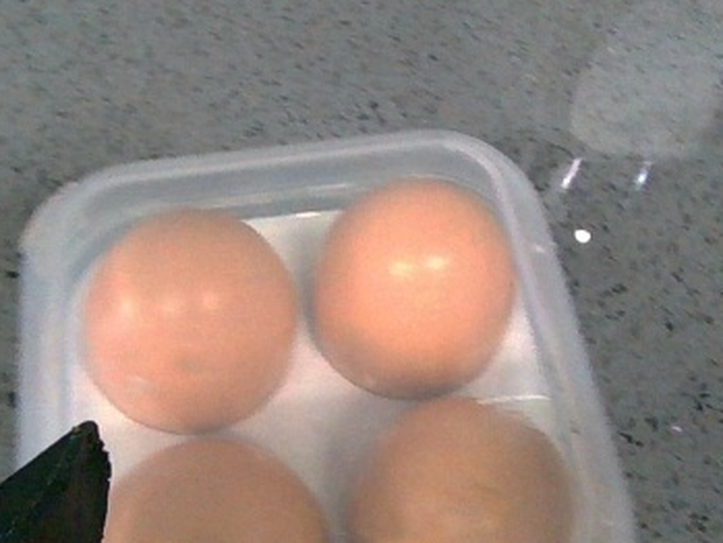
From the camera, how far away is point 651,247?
0.230 m

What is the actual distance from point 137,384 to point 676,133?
0.182m

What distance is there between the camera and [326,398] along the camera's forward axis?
0.162 meters

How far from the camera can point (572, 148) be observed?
0.799ft

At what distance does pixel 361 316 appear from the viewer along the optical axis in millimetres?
155

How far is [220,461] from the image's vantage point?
13.5cm

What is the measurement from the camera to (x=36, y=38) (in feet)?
0.807

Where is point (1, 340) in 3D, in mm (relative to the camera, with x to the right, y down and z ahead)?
(-87, 17, 200)

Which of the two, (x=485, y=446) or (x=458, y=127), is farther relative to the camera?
(x=458, y=127)

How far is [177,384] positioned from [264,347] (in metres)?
0.016

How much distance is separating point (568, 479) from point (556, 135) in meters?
0.134

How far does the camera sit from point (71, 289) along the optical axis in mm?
150

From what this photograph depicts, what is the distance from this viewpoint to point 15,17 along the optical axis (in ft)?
0.818

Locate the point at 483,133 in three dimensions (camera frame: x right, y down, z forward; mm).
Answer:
(36, -40, 242)

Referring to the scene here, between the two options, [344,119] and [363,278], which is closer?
[363,278]

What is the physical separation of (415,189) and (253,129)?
0.301ft

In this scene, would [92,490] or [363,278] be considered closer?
[92,490]

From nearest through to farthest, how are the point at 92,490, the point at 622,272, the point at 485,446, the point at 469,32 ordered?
the point at 92,490
the point at 485,446
the point at 622,272
the point at 469,32

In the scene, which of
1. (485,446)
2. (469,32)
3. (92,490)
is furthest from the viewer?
(469,32)

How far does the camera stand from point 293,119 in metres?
0.238

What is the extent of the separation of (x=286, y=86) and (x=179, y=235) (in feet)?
0.354

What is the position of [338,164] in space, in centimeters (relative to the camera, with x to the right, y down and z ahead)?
(-0.4, -2.0, 15.6)

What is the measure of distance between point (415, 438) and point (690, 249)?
0.413ft
